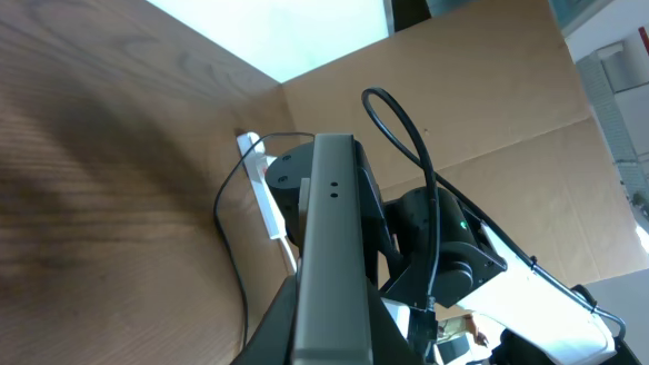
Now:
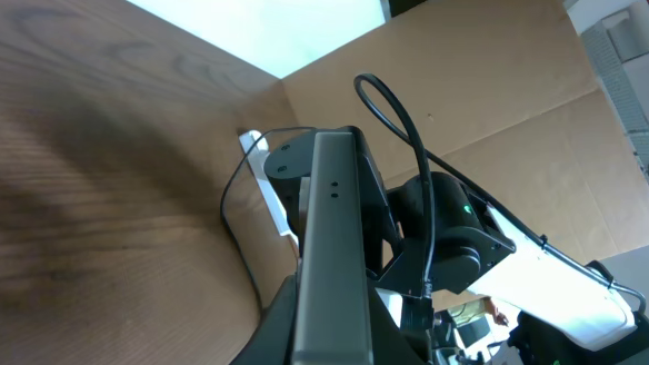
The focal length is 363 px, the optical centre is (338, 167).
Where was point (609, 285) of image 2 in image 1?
[592, 309]
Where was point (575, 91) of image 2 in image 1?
[568, 118]
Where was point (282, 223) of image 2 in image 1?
[274, 226]
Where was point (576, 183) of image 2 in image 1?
[564, 207]
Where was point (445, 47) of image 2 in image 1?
[445, 65]
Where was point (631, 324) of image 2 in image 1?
[611, 349]
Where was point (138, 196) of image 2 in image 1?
[134, 189]
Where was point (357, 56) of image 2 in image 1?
[358, 66]
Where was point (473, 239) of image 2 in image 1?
[468, 255]
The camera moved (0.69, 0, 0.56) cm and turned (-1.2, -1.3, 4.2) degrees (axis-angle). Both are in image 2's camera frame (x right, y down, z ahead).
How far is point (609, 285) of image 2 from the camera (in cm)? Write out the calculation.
Match in image 1: (592, 309)
Lens distortion: small
Without the rotation = (592, 309) rotated by (1.2, 1.3, -4.2) degrees = (612, 283)
Shift in x = 612 - 609 = 3 px, too small to triangulate
Depth ~ 32.3 cm
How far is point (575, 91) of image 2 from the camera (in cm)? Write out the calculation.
Match in image 1: (568, 118)
Lens distortion: small
Without the rotation = (568, 118) rotated by (1.2, 1.3, -4.2) degrees = (576, 92)
Shift in x = 576 - 575 = 1 px, too small to triangulate
Depth ~ 88.7 cm
